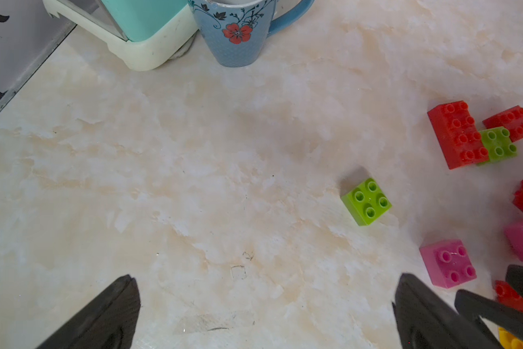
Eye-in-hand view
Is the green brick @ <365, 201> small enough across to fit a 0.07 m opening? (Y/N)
Y
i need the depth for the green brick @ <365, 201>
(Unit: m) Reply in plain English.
0.251 m from the camera.
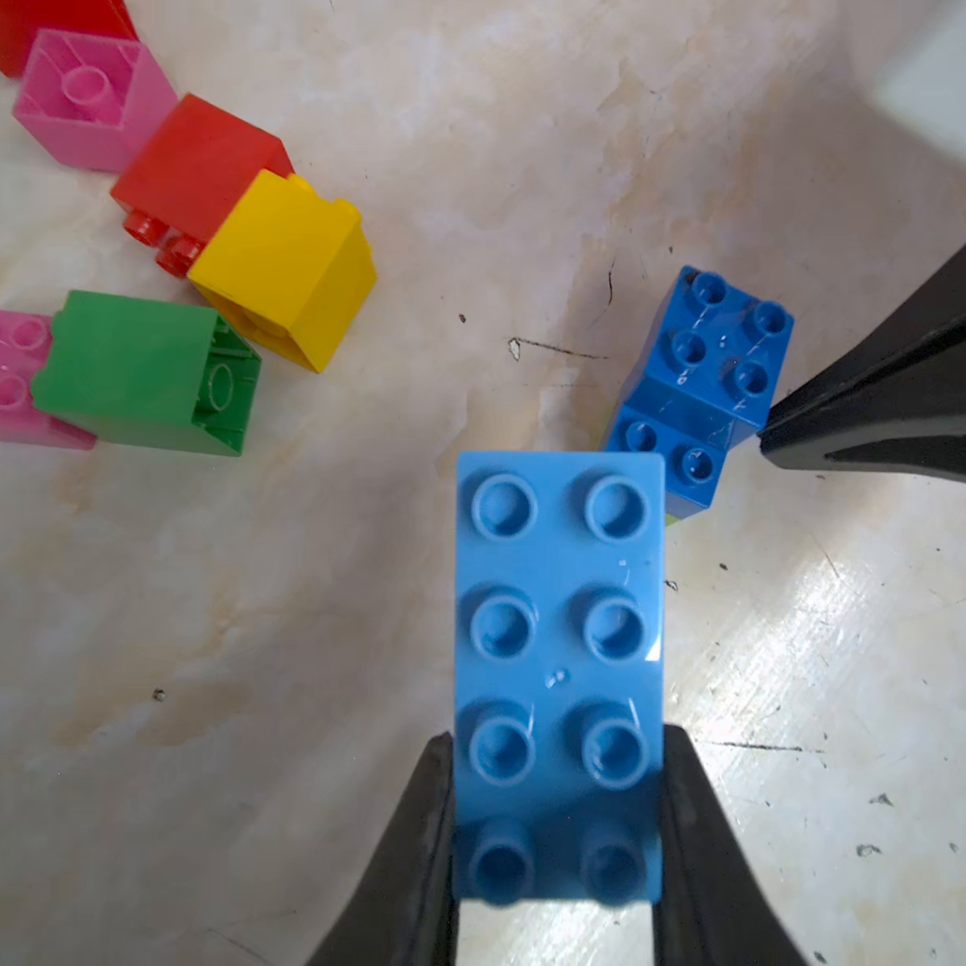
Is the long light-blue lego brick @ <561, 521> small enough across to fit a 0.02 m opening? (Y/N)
N
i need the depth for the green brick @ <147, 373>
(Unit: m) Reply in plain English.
0.142 m from the camera.
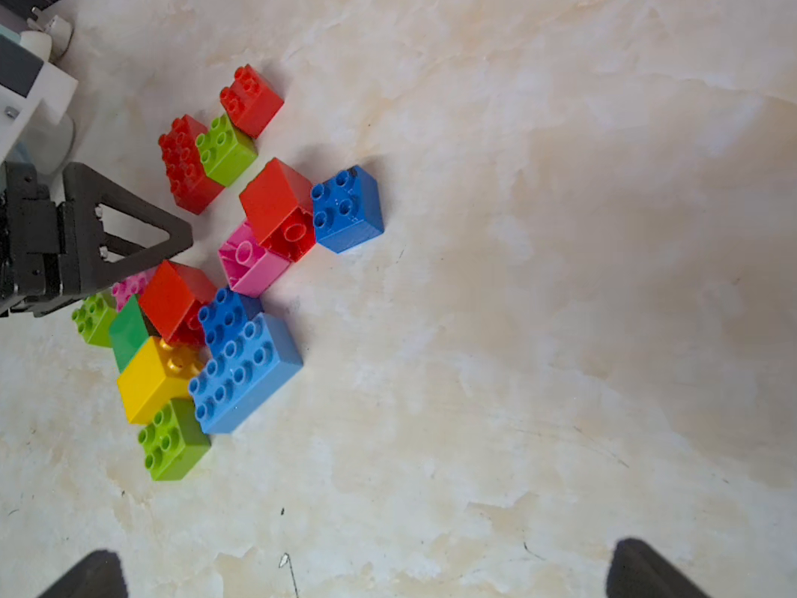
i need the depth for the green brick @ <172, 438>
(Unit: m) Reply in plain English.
0.285 m from the camera.
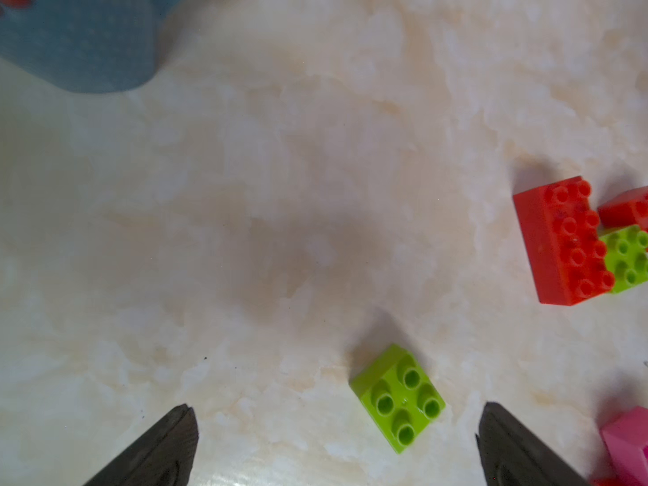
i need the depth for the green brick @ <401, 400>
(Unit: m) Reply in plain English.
0.136 m from the camera.
